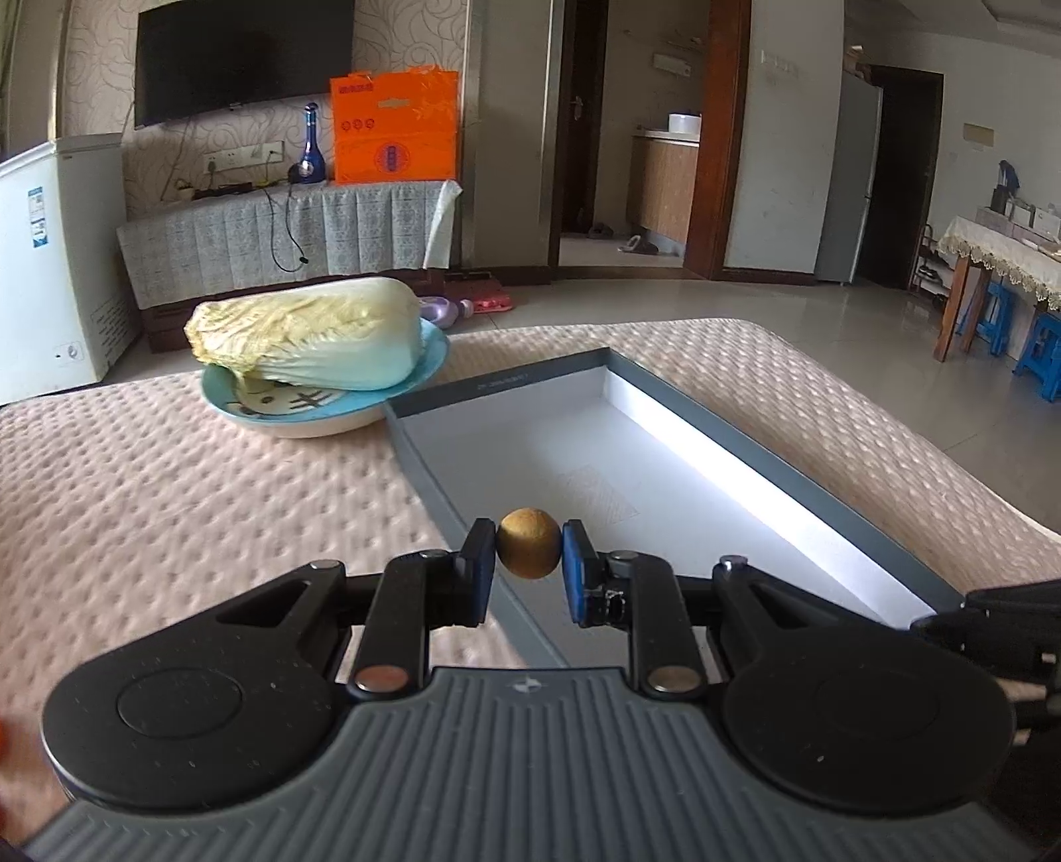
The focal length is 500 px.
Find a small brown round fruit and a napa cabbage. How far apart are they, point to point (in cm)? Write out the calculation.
Small brown round fruit: pixel (529, 552), depth ~ 14.0 cm
Napa cabbage: pixel (312, 342), depth ~ 33.1 cm
Gap across the image ~ 18.1 cm
Depth gap = 33.1 - 14.0 = 19.1 cm
Distance = sqrt(gap across the image**2 + depth gap**2) = sqrt(18.1**2 + 19.1**2) = 26.3 cm
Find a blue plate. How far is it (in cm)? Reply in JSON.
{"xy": [434, 351], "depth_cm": 38.7}
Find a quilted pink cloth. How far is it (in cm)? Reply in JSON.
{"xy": [166, 504], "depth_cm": 25.3}
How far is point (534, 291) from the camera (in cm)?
217.9
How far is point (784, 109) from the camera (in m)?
2.077
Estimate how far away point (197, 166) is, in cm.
148.7
